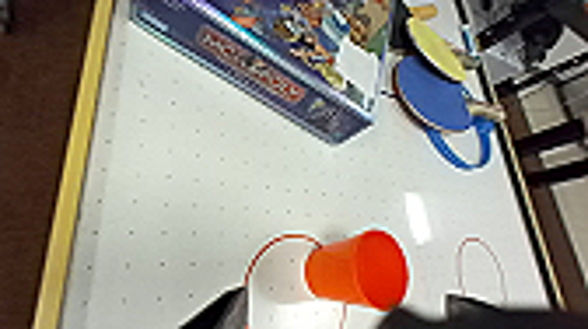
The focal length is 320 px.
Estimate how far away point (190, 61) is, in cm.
35.0
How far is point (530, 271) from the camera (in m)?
0.595
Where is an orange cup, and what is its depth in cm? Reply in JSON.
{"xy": [355, 267], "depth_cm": 27.1}
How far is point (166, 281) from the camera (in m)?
0.269
